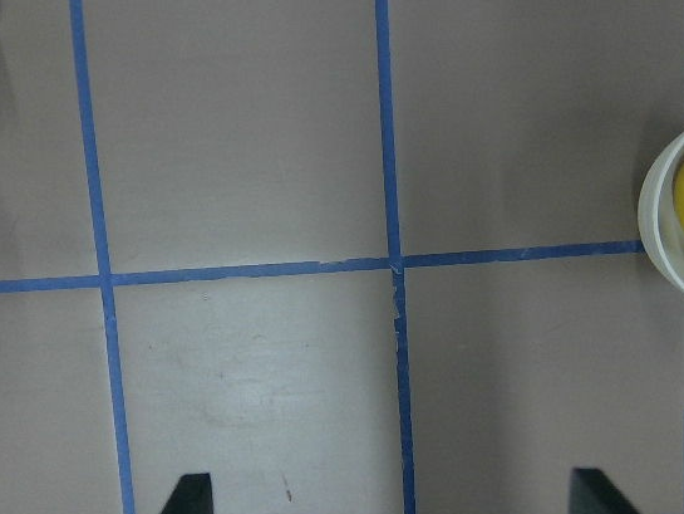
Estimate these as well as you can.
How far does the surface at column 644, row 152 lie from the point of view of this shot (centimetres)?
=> The surface at column 644, row 152 appears at a camera distance of 46.9 cm.
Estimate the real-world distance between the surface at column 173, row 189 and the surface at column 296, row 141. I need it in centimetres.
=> Going straight from the surface at column 173, row 189 to the surface at column 296, row 141 covers 10.7 cm.
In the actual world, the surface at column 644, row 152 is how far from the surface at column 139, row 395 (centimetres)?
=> Measured in 3D, the distance from the surface at column 644, row 152 to the surface at column 139, row 395 is 45.9 cm.
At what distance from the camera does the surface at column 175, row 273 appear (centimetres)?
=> The surface at column 175, row 273 sits 47.9 cm from the camera.
